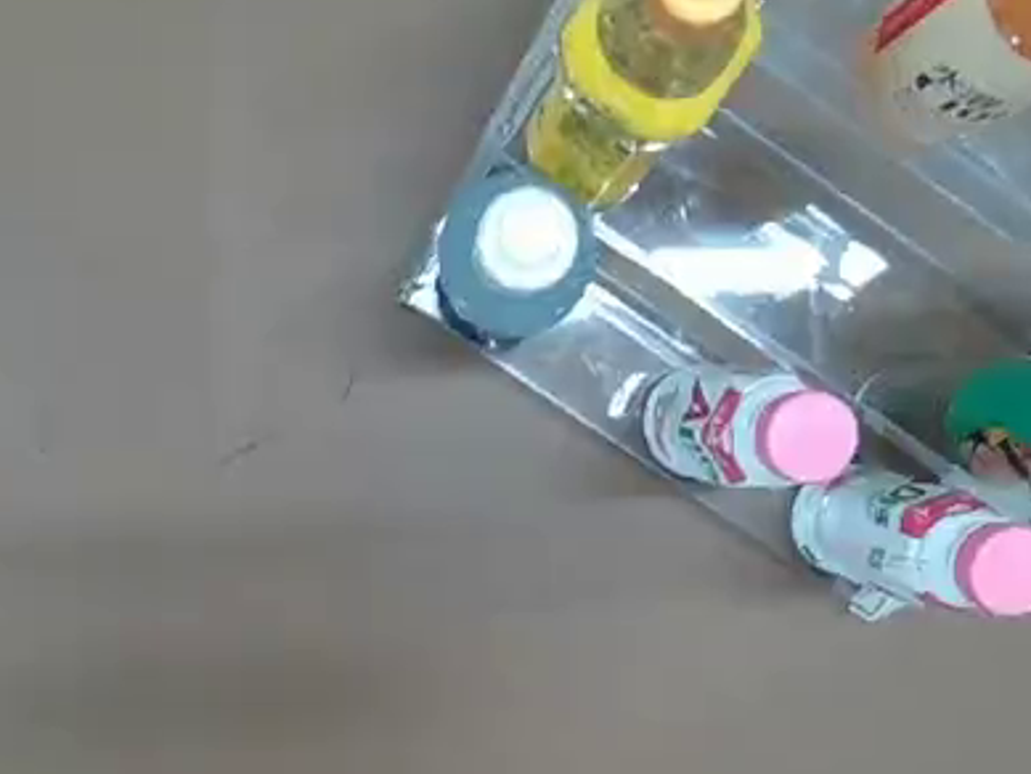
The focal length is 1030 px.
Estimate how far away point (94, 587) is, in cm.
64.9
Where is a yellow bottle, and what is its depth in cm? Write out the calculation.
Location: (661, 35)
Edges: (579, 9), (718, 107)
Size in the image = √((718 − 579)² + (107 − 9)²) = 170 px
Physical size ≈ 5.8 cm
Distance = focal length × physical size / size in the image = 1030 × 5.8 / 170 = 35.1 cm
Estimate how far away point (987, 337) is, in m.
0.565
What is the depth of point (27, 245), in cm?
61.8
